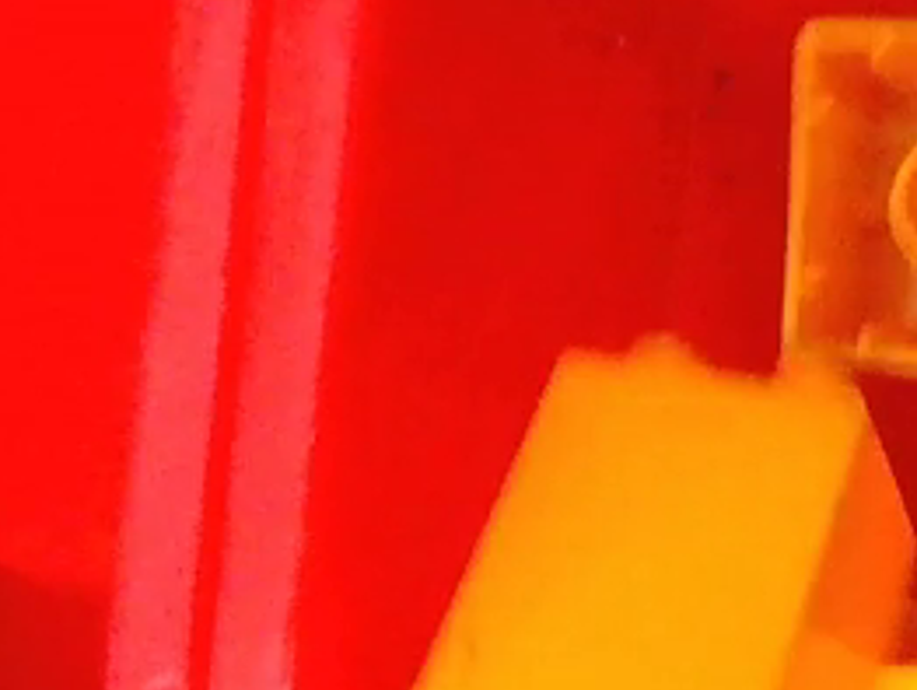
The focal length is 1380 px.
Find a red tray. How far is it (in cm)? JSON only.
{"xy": [148, 15], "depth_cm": 20.2}
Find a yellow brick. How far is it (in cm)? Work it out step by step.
Pixel: (694, 562)
Opposite edges: (483, 538), (875, 658)
Span in the image = sqrt((875 - 483)^2 + (658 - 538)^2) = 410 px
True span ≈ 4.0 cm
Distance = focal length * true span / span in the image = 1380 * 4.0 / 410 = 13.5 cm
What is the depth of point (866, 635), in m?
0.14
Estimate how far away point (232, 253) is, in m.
0.11
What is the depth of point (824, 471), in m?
0.13
